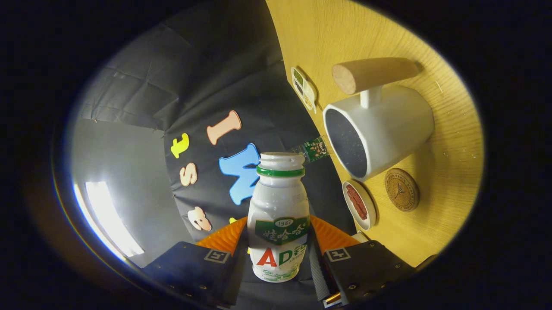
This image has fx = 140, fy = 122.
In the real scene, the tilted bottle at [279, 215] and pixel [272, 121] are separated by 28.8 inches, point to point.
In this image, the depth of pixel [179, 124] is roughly 36.4 inches.
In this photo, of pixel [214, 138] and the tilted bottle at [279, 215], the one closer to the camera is the tilted bottle at [279, 215].
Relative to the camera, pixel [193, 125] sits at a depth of 35.3 inches.
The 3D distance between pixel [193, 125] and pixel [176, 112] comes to 10.3 inches.
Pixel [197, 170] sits 33.3 inches from the camera.
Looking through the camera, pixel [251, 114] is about 31.2 inches away.
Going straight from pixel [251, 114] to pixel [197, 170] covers 22.0 inches.
